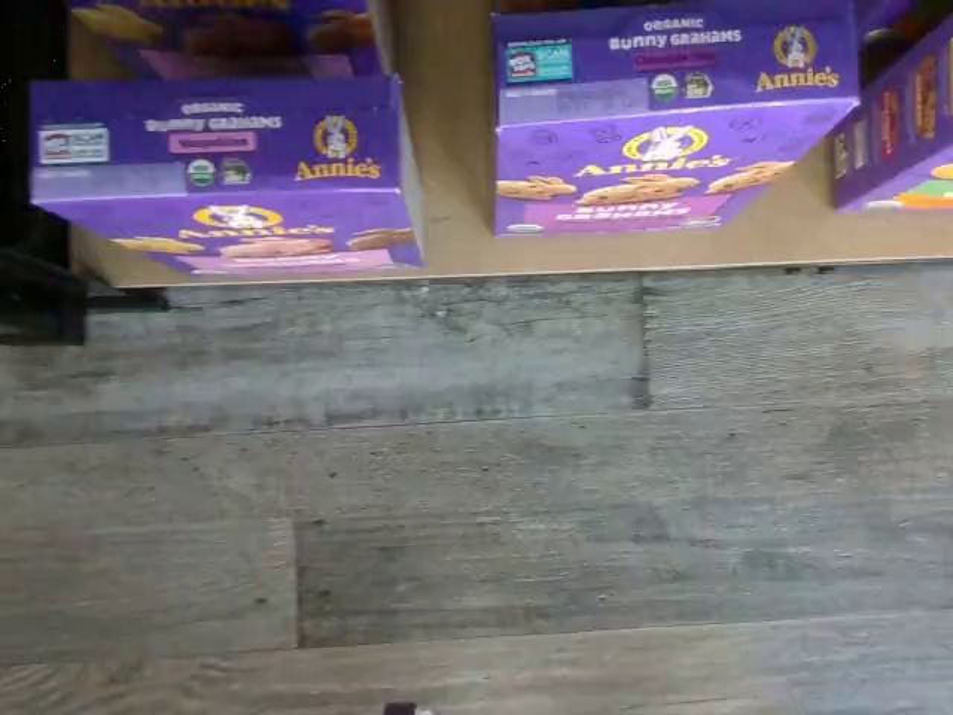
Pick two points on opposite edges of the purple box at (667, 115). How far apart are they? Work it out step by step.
Physical size ≈ 13.6 cm
Edge pixels: (498, 122), (849, 108)
Size in pixels = sqrt((849 - 498)^2 + (122 - 108)^2) = 351 px
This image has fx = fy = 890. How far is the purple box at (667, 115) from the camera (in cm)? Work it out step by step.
Depth = focal length * physical size / size in pixels = 890 * 13.6 / 351 = 34.5 cm
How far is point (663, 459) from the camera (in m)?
0.599
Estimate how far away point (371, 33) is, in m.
0.437
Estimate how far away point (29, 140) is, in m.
0.487
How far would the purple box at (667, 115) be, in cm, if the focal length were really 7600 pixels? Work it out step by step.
Depth = focal length * physical size / size in pixels = 7600 * 13.6 / 351 = 294.5 cm
